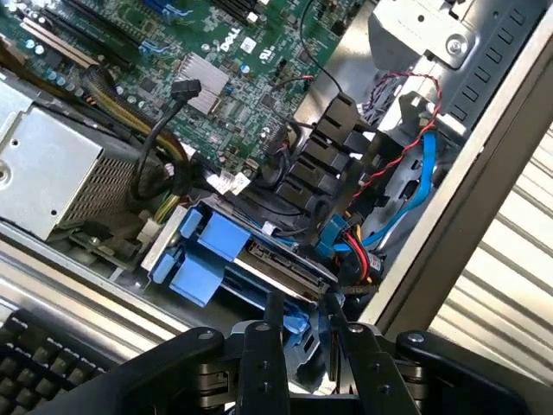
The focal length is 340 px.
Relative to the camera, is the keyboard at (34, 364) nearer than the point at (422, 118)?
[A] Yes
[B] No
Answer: [B]
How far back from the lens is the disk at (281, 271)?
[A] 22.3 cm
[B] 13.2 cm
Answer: [A]
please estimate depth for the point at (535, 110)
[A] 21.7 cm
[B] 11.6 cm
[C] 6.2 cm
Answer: [A]
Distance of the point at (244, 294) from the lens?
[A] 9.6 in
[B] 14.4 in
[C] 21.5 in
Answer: [A]
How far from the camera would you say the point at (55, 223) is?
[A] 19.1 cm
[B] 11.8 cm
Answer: [A]
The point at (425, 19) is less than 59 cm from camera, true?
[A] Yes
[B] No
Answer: [A]
